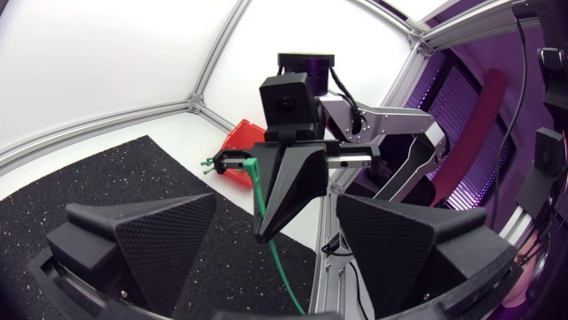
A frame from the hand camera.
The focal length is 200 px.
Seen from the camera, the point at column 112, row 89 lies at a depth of 420 mm.
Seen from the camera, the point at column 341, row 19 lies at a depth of 642 mm.
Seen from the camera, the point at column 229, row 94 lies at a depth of 837 mm.
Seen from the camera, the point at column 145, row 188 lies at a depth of 370 mm.
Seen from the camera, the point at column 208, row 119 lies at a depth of 853 mm.
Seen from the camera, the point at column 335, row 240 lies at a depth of 452 mm.
